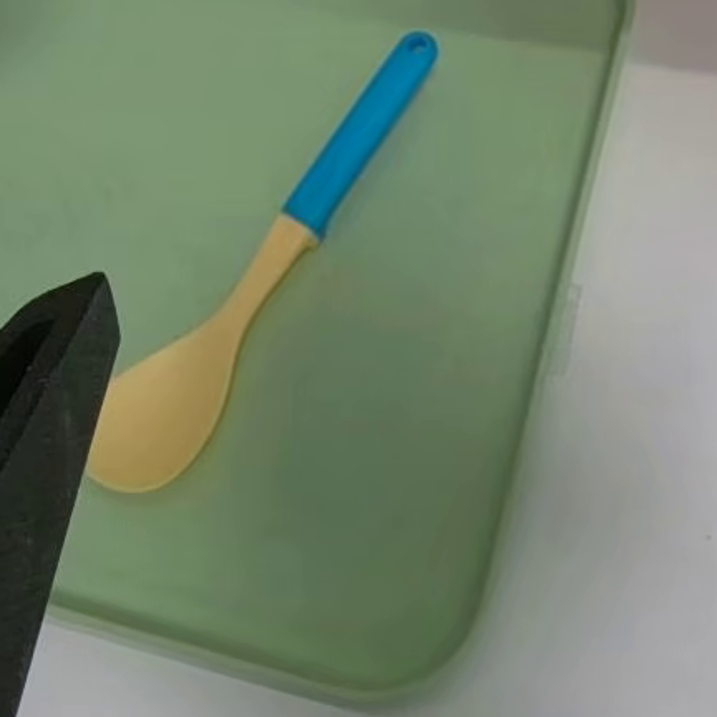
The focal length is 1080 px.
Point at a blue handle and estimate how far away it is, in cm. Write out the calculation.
Pixel: (402, 70)
Endpoints: (302, 223), (424, 33)
Apparent size = sqrt((424 - 302)^2 + (223 - 33)^2) = 226 px
True size ≈ 7.8 cm
Depth = focal length * true size / apparent size = 1080 * 7.8 / 226 = 37.3 cm
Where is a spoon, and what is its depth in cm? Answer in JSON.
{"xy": [166, 394], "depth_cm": 34.3}
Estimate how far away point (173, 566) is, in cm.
33.0
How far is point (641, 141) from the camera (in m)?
0.359
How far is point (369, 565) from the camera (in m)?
0.321
